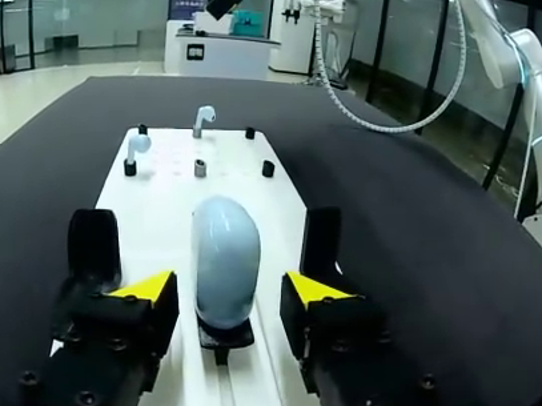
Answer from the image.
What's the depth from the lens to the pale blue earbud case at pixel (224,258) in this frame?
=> about 9 cm
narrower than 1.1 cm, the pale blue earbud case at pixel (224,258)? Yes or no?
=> no
